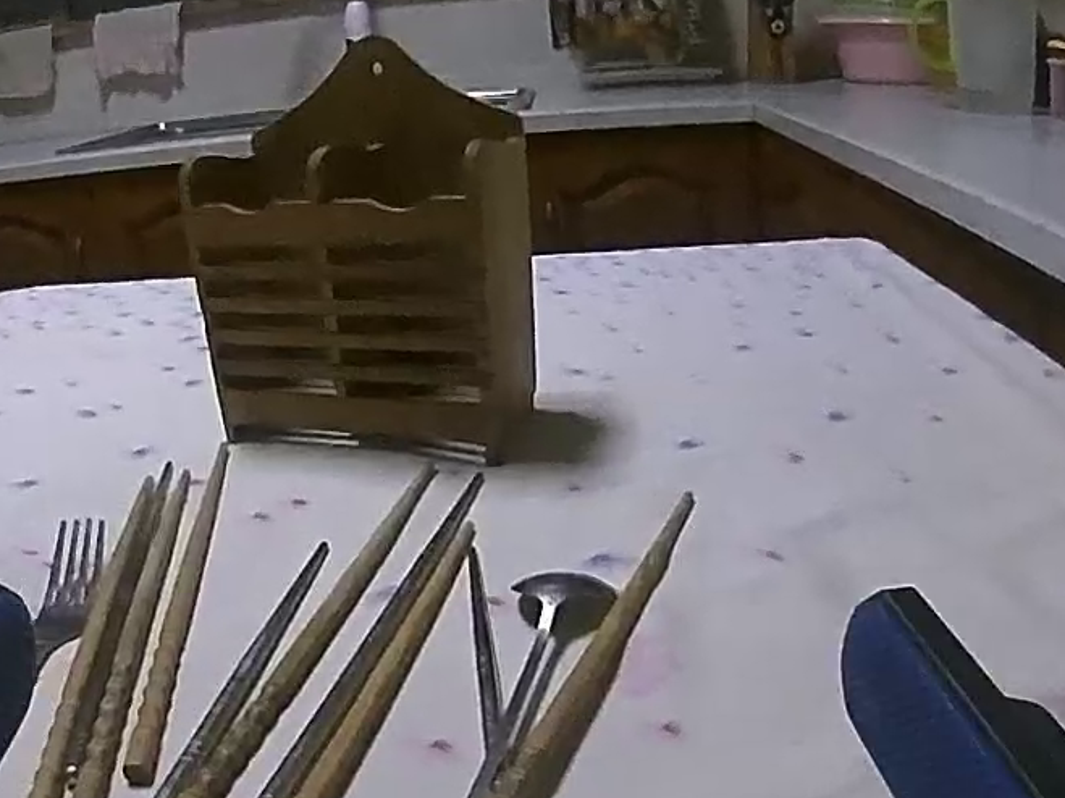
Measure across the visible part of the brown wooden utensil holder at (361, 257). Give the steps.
True span: about 18.9 cm
Opposite edges: (350, 46), (364, 442)
Span in the image = sqrt((364 - 350)^2 + (442 - 46)^2) = 396 px
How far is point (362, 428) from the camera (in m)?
0.45
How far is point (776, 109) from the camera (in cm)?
133.7
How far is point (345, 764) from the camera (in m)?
0.24
